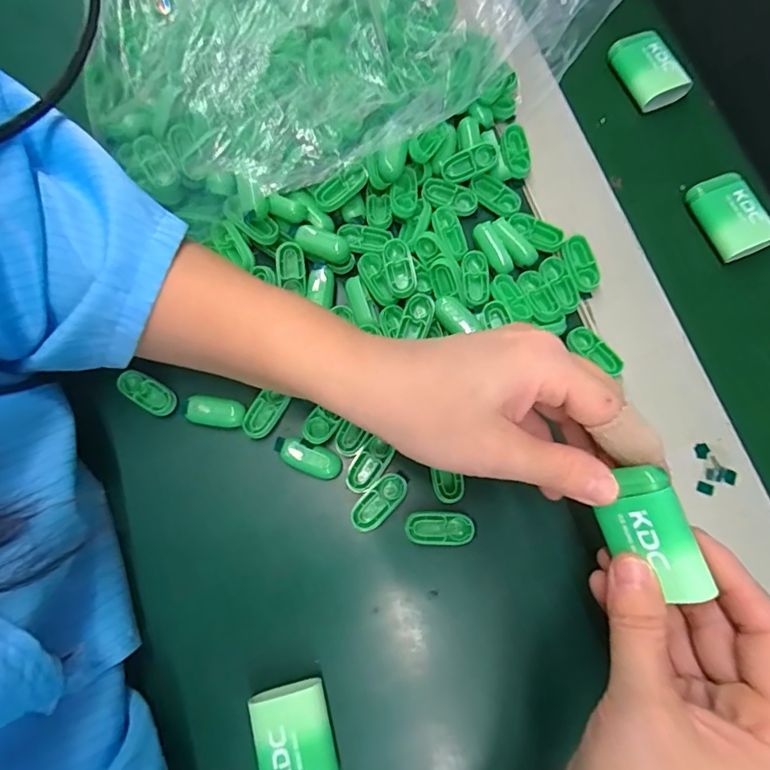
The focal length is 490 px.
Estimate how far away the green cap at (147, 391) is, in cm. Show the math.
Edge pixels: (118, 377), (175, 410)
Actual size ≈ 3.7 cm
Size in the image = sqrt((175 - 118)^2 + (410 - 377)^2) = 66 px
Distance from the camera = focal length * actual size / size in the image = 490 * 3.7 / 66 = 27.5 cm
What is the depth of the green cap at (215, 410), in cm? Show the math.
Edge pixels: (186, 407), (244, 417)
Actual size ≈ 3.2 cm
Size in the image = sqrt((244 - 186)^2 + (417 - 407)^2) = 59 px
Distance from the camera = focal length * actual size / size in the image = 490 * 3.2 / 59 = 26.6 cm
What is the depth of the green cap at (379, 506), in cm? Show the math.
Edge pixels: (404, 477), (354, 527)
Actual size ≈ 3.7 cm
Size in the image = sqrt((404 - 354)^2 + (527 - 477)^2) = 71 px
Distance from the camera = focal length * actual size / size in the image = 490 * 3.7 / 71 = 25.5 cm
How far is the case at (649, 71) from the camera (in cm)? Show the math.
Edge pixels: (626, 36), (671, 104)
Actual size ≈ 5.4 cm
Size in the image = sqrt((671 - 626)^2 + (104 - 36)^2) = 82 px
Distance from the camera = focal length * actual size / size in the image = 490 * 5.4 / 82 = 32.3 cm
